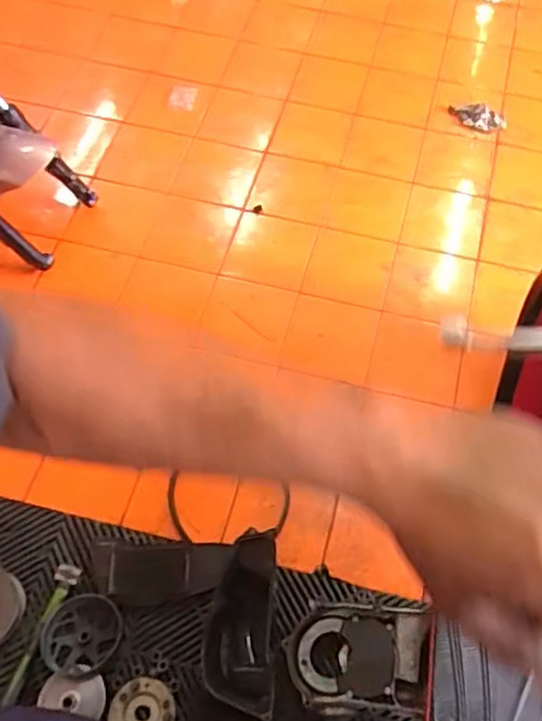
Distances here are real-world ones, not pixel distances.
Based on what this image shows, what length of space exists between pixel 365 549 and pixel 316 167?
1003mm

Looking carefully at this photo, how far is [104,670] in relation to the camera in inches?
46.63

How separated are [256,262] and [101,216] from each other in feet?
1.379

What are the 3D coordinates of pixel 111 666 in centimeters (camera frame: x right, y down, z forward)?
(-27.6, 53.7, 118.5)

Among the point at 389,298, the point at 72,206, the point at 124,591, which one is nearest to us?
the point at 124,591

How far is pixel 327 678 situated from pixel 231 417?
98.1 centimetres

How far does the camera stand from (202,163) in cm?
171.2

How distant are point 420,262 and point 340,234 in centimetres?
21.4

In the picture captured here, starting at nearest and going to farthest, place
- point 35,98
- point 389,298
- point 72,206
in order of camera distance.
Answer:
point 389,298
point 72,206
point 35,98

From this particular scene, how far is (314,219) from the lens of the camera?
5.204 ft

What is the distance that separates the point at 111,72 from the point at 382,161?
830mm

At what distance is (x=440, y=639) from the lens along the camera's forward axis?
0.888m

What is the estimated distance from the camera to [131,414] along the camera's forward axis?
0.996 feet

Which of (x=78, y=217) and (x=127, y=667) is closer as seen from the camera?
(x=127, y=667)

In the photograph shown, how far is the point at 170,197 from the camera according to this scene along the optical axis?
1.642 meters

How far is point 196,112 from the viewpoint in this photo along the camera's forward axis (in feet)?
5.688

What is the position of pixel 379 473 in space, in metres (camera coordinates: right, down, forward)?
(0.048, 0.049, 0.277)

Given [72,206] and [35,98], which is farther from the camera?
[35,98]

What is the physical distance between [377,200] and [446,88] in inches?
19.84

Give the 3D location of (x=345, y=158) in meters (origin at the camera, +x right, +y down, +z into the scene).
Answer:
(0.206, -0.555, 1.698)

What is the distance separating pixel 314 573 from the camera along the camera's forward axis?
1.237 meters

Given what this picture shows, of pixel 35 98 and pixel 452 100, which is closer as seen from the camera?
pixel 452 100

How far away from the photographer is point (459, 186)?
5.325 ft
